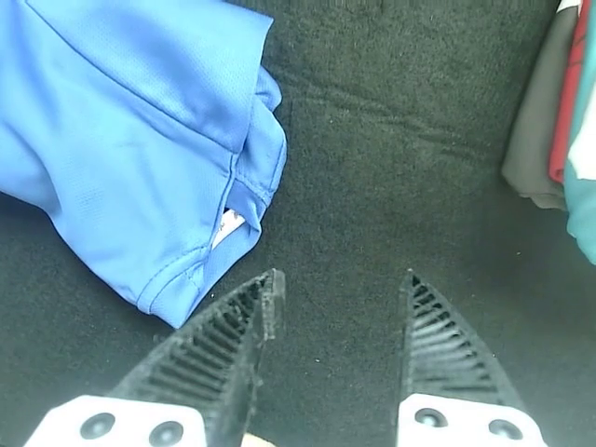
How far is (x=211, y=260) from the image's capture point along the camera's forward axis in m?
0.241

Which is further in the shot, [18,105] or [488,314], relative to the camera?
[488,314]

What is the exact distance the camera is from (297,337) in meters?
0.255

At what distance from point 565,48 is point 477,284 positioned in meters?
0.140

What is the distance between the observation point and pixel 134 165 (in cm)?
21.1

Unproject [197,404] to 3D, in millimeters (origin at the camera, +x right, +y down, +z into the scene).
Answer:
(-22, 36, 83)

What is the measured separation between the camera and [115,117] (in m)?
0.207

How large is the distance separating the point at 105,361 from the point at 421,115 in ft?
0.774

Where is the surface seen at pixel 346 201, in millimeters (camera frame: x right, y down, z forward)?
(22, -13, 249)

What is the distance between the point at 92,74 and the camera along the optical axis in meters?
0.203

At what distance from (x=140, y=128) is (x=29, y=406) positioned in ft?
0.596

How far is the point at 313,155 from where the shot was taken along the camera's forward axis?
0.245 metres

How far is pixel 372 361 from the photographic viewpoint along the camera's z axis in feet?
0.848

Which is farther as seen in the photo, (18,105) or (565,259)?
(565,259)

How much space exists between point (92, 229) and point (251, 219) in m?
0.080

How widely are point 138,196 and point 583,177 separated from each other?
206mm

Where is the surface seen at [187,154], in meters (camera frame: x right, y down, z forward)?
(-0.062, -0.036, 0.216)

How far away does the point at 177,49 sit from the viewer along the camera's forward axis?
0.655 ft

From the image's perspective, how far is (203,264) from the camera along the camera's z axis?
23.5 centimetres

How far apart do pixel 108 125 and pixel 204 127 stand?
0.152 feet
